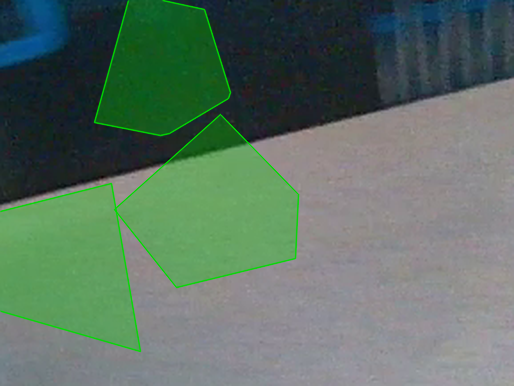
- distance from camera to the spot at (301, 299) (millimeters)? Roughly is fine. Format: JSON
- {"estimate_mm": 508}
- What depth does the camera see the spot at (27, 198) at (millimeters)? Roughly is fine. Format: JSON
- {"estimate_mm": 656}
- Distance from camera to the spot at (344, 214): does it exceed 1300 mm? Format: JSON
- {"estimate": false}
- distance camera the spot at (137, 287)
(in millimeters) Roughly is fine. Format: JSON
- {"estimate_mm": 547}
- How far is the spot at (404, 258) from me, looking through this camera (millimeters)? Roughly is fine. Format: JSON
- {"estimate_mm": 514}
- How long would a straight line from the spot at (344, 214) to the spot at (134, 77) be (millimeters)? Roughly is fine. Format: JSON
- {"estimate_mm": 209}
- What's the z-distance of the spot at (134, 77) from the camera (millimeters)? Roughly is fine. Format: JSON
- {"estimate_mm": 584}
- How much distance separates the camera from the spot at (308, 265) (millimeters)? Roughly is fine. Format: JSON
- {"estimate_mm": 528}
